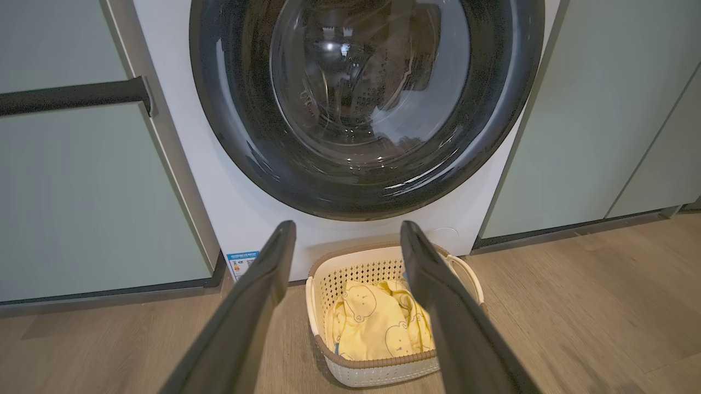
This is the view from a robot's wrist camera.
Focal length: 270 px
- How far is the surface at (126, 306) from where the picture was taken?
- about 64.3 cm
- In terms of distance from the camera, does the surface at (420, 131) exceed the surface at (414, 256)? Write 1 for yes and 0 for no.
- 1
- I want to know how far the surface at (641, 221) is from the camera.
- about 85.5 cm
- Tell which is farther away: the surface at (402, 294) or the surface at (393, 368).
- the surface at (402, 294)
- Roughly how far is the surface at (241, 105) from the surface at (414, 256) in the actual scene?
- about 37.0 cm
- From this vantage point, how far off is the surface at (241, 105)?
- about 37.5 cm
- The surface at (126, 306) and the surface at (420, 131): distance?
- about 80.0 cm
